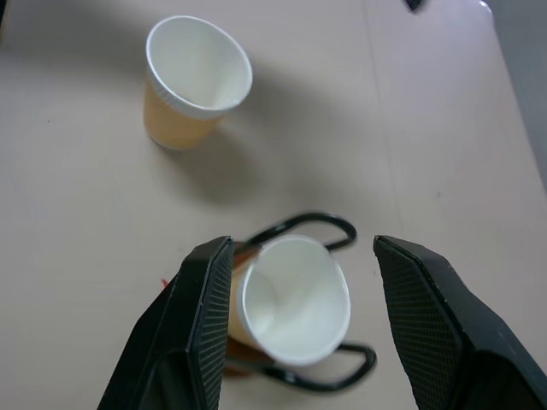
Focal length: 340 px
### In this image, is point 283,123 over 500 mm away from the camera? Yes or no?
No.

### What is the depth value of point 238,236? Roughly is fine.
315 mm.

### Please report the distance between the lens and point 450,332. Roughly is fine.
63 mm.

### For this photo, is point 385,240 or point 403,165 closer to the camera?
Point 385,240.

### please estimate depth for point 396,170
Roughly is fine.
461 mm.

